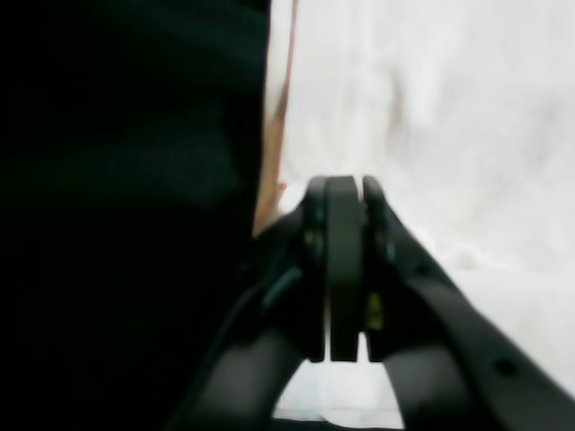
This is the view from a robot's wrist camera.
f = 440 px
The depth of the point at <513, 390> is 2.2 inches.
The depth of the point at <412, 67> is 6.0 inches.
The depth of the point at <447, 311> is 2.8 inches.
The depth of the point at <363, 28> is 6.0 inches.
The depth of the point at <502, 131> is 6.1 inches.
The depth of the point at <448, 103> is 6.0 inches.
